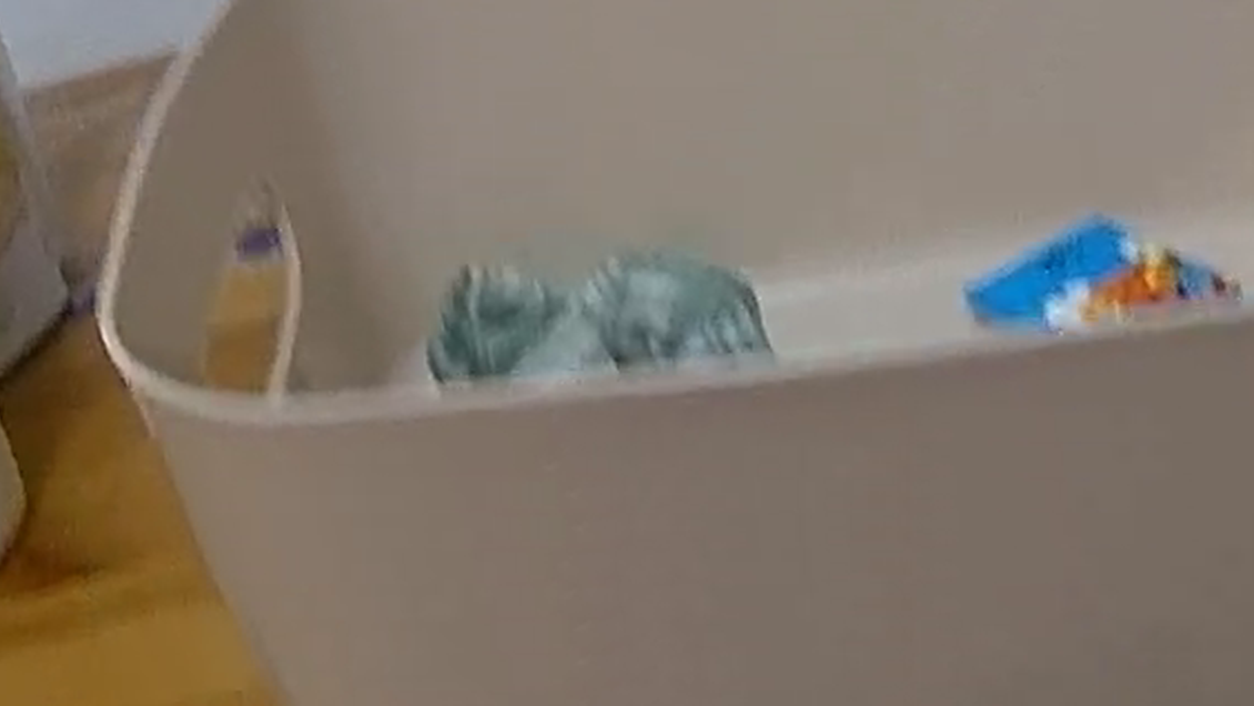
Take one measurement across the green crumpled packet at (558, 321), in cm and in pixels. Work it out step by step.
True span ~ 7.0 cm
Edges: (430, 334), (757, 303)
Span in pixels = sqrt((757 - 430)**2 + (334 - 303)**2) = 328 px
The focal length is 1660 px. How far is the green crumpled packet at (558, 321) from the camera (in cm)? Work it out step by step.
Distance from the camera = focal length * true span / span in pixels = 1660 * 7.0 / 328 = 35.4 cm
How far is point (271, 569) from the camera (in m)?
0.21
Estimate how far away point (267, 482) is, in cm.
19.6
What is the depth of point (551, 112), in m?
0.37
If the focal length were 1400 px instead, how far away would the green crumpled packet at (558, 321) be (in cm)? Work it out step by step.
Distance from the camera = focal length * true span / span in pixels = 1400 * 7.0 / 328 = 29.9 cm
